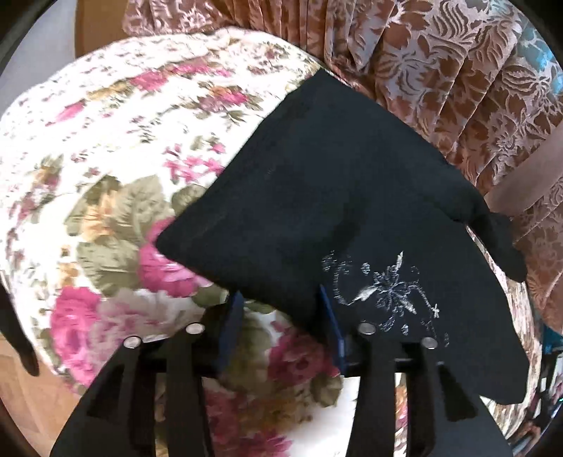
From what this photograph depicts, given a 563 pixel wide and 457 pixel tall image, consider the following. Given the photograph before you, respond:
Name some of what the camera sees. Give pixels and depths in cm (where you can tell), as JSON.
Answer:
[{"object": "brown patterned curtain", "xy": [457, 88]}, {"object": "black pants", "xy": [334, 197], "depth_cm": 17.5}, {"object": "silver flower embroidery", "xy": [387, 295], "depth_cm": 14.7}, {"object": "floral tablecloth", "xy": [105, 169], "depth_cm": 12.4}]

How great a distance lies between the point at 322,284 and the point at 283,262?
0.029 m

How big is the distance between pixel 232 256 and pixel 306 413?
11.1cm

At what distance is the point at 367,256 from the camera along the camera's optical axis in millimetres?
159

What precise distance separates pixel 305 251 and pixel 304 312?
0.041m

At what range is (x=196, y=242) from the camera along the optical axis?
0.128 meters

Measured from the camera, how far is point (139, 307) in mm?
100

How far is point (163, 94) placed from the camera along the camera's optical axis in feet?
0.620

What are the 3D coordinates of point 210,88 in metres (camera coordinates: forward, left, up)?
(0.218, 0.090, 0.185)

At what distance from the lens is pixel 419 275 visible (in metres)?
0.167

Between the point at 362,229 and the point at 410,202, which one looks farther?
the point at 410,202

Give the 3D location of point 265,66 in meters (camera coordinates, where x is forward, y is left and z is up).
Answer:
(0.292, 0.028, 0.292)

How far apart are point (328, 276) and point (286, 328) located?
4.5 centimetres

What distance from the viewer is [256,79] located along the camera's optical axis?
0.263 metres

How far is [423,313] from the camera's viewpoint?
0.492 feet

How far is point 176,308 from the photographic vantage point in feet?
0.356

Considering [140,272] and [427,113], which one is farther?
[427,113]

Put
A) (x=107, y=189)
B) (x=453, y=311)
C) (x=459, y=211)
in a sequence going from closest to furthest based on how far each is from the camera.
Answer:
(x=107, y=189) → (x=453, y=311) → (x=459, y=211)
